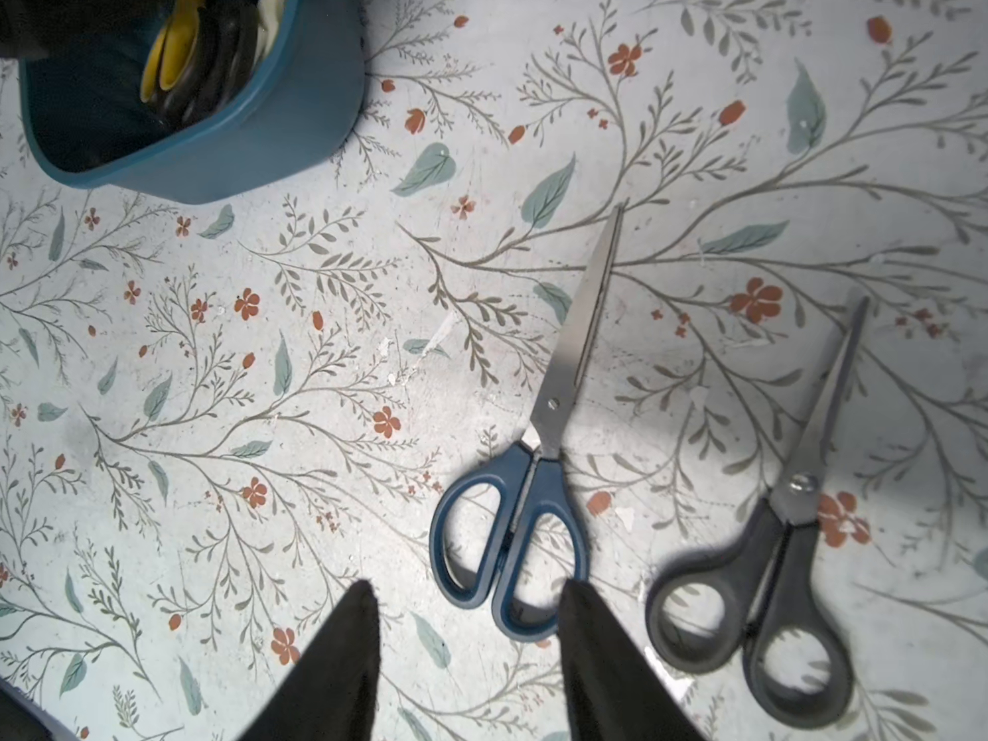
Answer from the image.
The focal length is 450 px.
In the end effector frame, the vertical misalignment between the approach axis and the teal storage box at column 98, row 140 is 0.075 metres up.
To bring the tool in line with the large black-handled scissors at column 779, row 535, nudge it right.
Laterally, the teal storage box lies away from the gripper tips by 0.204 metres to the left.
